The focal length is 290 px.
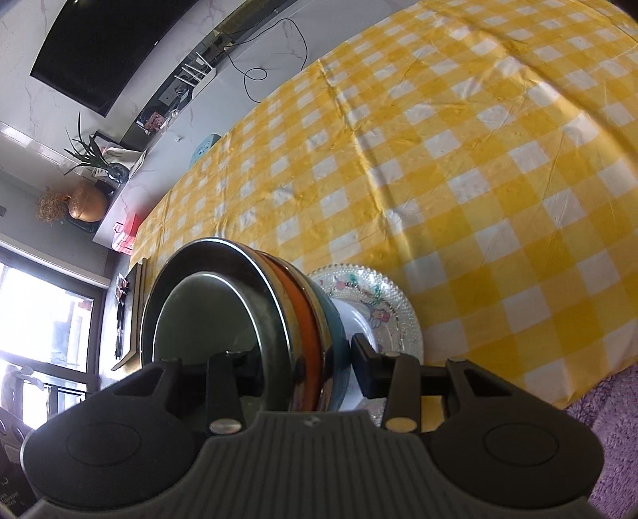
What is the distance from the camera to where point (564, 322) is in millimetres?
143

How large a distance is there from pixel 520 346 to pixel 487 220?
0.097m

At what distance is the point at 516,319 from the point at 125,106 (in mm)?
2117

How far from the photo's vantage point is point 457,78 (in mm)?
254

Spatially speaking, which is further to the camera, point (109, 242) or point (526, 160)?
point (109, 242)

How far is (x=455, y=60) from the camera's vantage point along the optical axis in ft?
0.863

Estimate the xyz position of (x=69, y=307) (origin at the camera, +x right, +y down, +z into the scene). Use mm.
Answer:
(-2295, 363, 2091)

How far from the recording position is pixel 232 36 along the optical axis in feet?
4.072

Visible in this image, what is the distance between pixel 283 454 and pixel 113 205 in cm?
231.4

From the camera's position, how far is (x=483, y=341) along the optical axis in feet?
0.577

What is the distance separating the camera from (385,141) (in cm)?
28.8

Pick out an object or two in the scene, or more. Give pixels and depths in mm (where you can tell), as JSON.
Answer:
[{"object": "purple fuzzy seat", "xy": [598, 419]}, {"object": "patterned plate", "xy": [382, 315], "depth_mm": 214}]

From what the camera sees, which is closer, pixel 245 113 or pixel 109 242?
pixel 245 113

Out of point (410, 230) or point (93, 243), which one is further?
point (93, 243)

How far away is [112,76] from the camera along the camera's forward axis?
3.762ft

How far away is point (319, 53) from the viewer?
122.1cm

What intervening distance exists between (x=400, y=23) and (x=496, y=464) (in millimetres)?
547

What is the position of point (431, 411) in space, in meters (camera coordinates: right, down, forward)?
(0.075, 0.091, 0.166)
